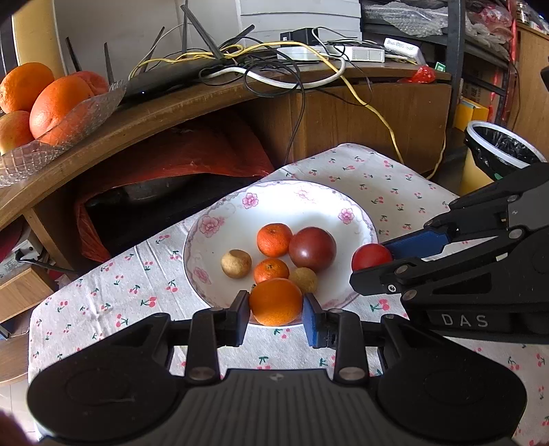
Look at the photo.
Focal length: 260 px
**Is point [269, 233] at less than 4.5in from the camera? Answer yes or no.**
no

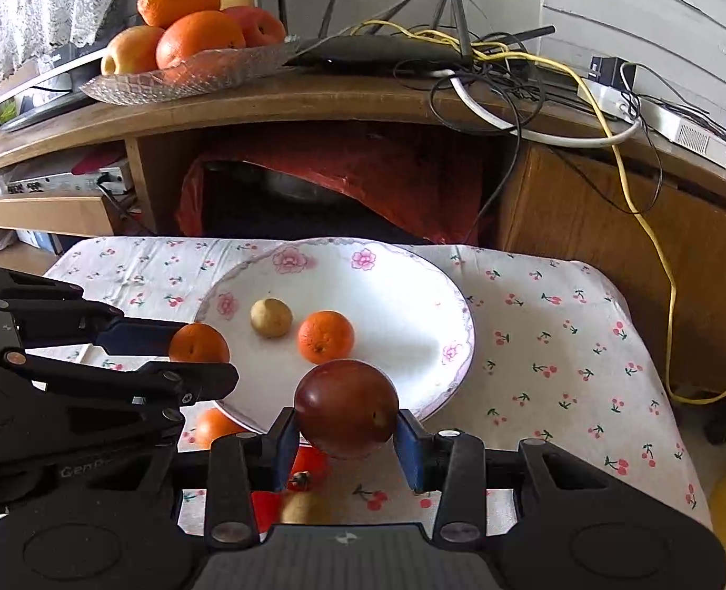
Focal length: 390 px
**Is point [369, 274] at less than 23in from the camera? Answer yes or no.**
yes

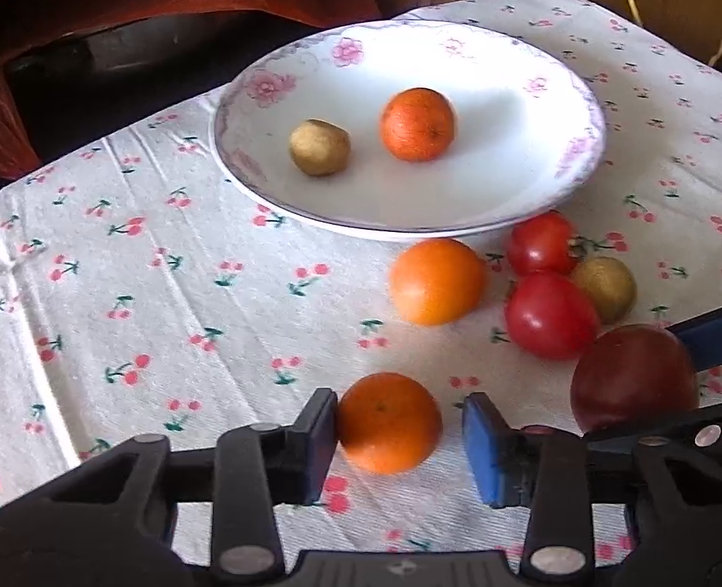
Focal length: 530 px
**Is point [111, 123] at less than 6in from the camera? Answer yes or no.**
no

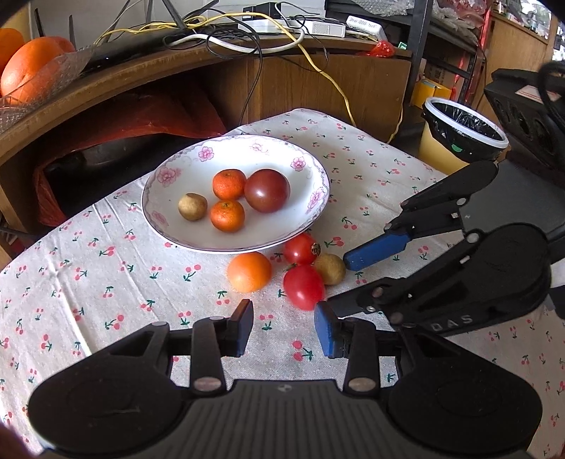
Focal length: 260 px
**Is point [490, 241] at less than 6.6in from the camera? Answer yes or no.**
yes

